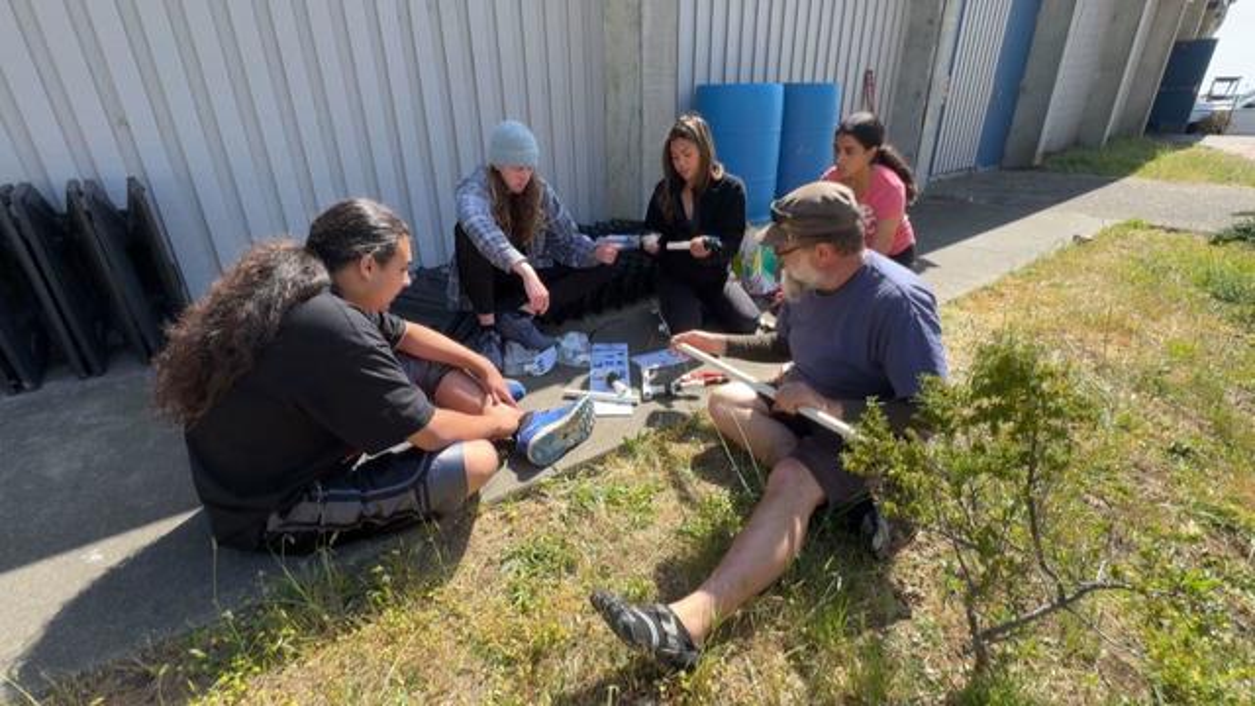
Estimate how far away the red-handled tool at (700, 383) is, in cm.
318.0
